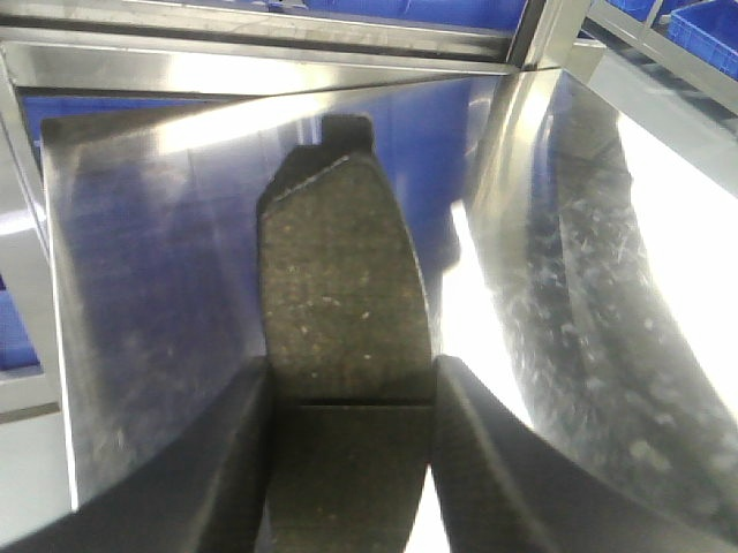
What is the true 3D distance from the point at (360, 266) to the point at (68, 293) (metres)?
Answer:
0.326 meters
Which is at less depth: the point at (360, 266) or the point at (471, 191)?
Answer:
the point at (360, 266)
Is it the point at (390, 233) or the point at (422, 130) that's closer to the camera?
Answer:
the point at (390, 233)
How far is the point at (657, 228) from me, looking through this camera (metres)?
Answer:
0.513 meters
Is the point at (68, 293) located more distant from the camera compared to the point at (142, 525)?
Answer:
yes
